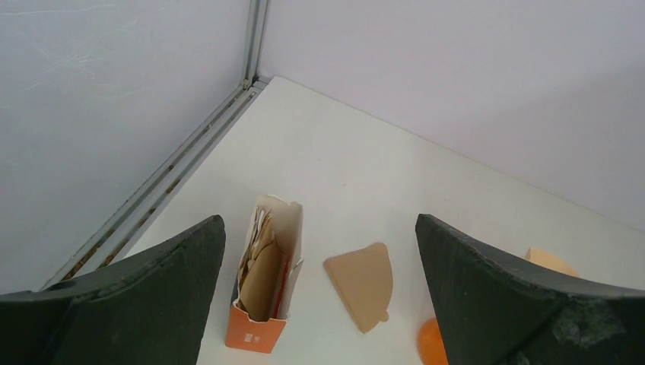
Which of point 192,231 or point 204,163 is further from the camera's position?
point 204,163

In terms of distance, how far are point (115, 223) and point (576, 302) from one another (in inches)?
21.65

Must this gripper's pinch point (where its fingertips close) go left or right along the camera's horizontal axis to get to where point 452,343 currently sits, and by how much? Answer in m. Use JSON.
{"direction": "right", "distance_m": 0.045}

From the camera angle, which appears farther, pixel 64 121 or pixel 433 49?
pixel 433 49

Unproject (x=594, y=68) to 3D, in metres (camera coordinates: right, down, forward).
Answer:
(0.501, -0.215, 0.600)

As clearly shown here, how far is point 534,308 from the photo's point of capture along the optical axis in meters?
0.067

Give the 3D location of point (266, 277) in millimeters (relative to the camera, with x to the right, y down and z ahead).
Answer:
(-67, 110, 380)

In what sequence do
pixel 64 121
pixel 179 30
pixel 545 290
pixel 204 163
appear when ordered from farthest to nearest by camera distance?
pixel 204 163 > pixel 179 30 > pixel 64 121 > pixel 545 290

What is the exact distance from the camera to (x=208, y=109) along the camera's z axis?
0.664m

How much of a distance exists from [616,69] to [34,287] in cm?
96.9

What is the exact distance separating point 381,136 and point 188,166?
16.31 inches

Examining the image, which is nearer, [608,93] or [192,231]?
[192,231]

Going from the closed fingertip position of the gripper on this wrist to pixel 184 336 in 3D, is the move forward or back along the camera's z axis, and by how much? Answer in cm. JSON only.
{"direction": "back", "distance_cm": 4.3}

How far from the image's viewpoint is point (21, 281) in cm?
37.0

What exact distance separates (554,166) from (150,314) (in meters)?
0.883

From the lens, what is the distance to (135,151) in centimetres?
48.0

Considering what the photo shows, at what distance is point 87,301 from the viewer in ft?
0.208

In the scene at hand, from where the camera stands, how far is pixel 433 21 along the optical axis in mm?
618

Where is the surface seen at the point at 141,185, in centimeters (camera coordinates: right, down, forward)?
(-29.7, 0.3, 52.9)

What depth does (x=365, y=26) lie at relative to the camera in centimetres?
65.6

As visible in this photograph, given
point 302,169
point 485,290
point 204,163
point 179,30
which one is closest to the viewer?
point 485,290

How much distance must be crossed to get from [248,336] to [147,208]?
27.2 centimetres

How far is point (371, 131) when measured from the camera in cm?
74.5

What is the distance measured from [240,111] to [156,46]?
0.263 meters

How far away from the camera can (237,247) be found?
469 millimetres

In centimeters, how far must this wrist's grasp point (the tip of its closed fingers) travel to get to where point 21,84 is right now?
31.1

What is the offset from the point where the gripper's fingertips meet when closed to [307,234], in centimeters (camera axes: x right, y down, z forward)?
(-2.4, 6.3, 36.8)
